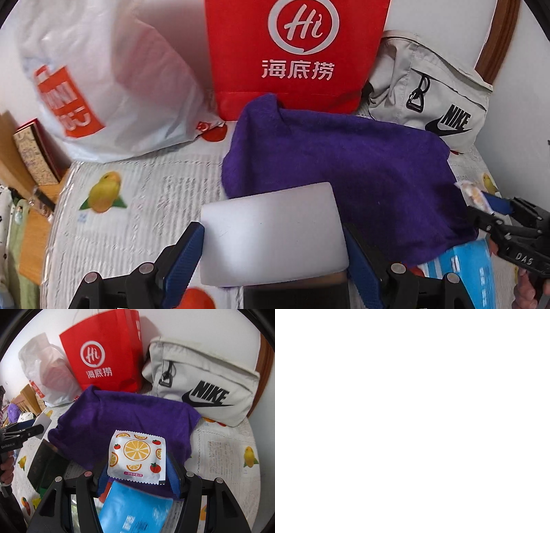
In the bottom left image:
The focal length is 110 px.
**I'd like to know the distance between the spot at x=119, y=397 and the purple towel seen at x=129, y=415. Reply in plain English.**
~6.5 cm

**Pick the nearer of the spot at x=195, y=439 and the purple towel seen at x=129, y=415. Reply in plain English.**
The spot at x=195, y=439 is closer.

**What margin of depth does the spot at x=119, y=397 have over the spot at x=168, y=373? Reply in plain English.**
Just about 7.2 cm.

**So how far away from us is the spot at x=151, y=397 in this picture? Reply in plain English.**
Around 26.1 cm.

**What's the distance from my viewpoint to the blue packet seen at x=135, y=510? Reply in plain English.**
It's roughly 10.1 cm from the lens.

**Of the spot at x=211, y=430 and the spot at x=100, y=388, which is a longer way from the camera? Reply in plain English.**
The more distant is the spot at x=100, y=388.

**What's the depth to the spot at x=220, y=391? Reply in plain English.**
The depth is 17.9 cm.

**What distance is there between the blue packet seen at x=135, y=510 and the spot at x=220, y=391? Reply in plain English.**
About 27.4 cm, straight-line.

